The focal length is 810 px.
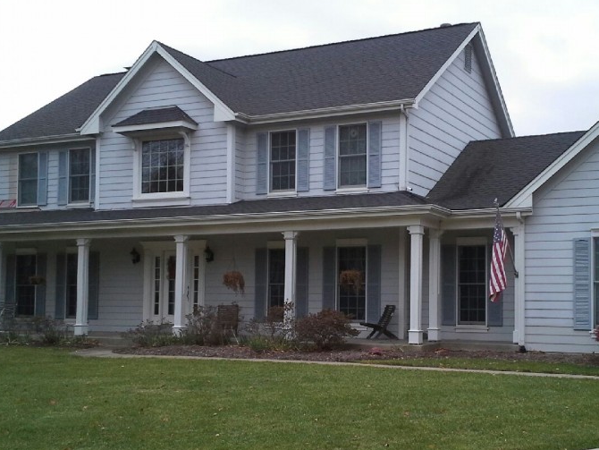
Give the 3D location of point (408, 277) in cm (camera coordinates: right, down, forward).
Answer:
(269, 130, 1978)

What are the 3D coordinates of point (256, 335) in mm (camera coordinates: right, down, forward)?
(-1039, 2637, 19264)

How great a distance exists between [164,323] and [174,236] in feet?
7.58

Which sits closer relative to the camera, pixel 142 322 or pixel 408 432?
pixel 408 432

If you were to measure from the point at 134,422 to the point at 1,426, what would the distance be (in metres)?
1.51

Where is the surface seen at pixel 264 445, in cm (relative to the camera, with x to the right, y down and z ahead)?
(-35, 219, 791)

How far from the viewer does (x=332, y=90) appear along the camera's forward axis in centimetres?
2145

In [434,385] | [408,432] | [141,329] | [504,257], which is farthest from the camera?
[141,329]

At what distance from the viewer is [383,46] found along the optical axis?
23.8 metres

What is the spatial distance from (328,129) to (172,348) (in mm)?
6739

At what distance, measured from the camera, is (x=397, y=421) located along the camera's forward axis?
29.5ft

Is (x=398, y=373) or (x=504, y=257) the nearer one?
(x=398, y=373)

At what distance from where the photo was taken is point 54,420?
9591 mm

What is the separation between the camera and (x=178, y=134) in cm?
2224

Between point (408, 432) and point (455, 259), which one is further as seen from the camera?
point (455, 259)

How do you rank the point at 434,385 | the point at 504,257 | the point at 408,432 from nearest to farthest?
1. the point at 408,432
2. the point at 434,385
3. the point at 504,257

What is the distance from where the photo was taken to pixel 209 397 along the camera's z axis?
35.9 ft

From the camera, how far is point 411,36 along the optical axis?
23692 mm

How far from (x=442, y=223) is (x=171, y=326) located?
7.46 meters

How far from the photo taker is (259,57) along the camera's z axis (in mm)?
26204

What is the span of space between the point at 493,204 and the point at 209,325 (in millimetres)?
7362

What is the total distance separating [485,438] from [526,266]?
9.90 metres

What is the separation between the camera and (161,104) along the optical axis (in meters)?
23.0
